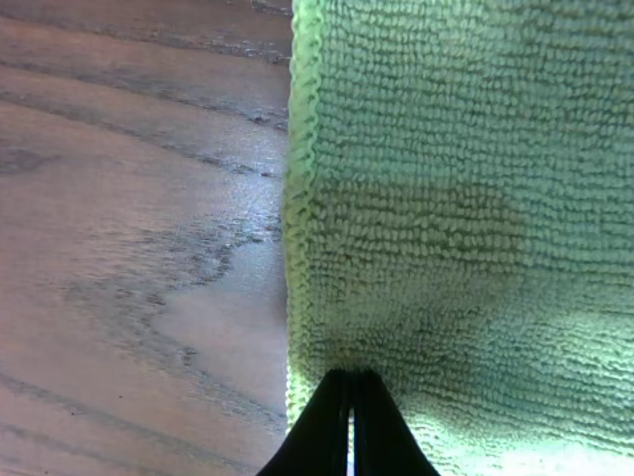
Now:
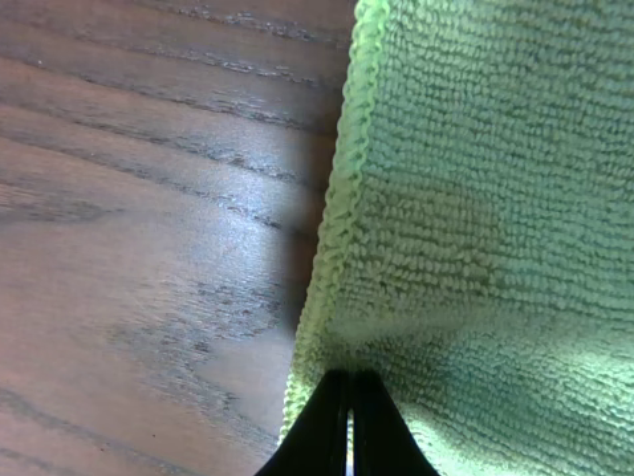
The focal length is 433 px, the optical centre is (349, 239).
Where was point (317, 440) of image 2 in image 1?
on the gripper
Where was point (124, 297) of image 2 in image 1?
[73, 250]
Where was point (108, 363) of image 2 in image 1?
[66, 322]
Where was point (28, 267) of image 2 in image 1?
out of view
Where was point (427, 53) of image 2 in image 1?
out of view
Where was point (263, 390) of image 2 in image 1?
[221, 343]
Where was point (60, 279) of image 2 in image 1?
[9, 234]
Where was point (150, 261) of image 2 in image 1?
[94, 210]
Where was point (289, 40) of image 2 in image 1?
out of view
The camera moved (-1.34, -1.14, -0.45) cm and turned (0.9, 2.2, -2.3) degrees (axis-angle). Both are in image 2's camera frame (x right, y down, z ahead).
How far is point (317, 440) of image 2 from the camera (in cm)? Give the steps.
Same point in image 1: it moves with the camera, so can't triangulate
Depth ≈ 6.3 cm
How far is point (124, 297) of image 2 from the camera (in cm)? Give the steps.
Same point in image 1: (73, 250)
Lens distortion: small
With the camera's turn undone = (73, 250) rotated by (-0.9, -2.2, 2.3) degrees = (49, 245)
Parallax in x = 49 - 124 = -75 px
Pixels from centre = 49 - 349 = -300 px
Depth = (focal length · move right - pixels from centre · move ahead) / parallax = (433 · (-1.34) - (-300) · (-0.45)) / (-75) = (-580.22 - 135) / (-75) = -715.22 / (-75) = 9.5 cm
